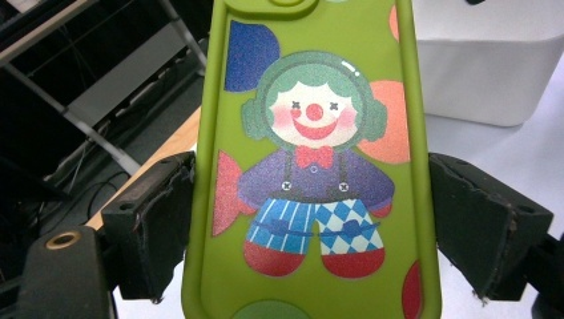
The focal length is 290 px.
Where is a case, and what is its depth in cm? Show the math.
Pixel: (311, 247)
Opposite edges: (197, 158), (427, 158)
Span in the image = 427 - 197 = 230 px
Physical span ≈ 6.8 cm
Depth = focal length · physical span / span in the image = 290 · 6.8 / 230 = 8.6 cm
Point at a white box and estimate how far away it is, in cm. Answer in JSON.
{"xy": [490, 43], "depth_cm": 20.9}
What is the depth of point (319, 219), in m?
0.082
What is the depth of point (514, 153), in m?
0.247
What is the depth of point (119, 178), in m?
1.580
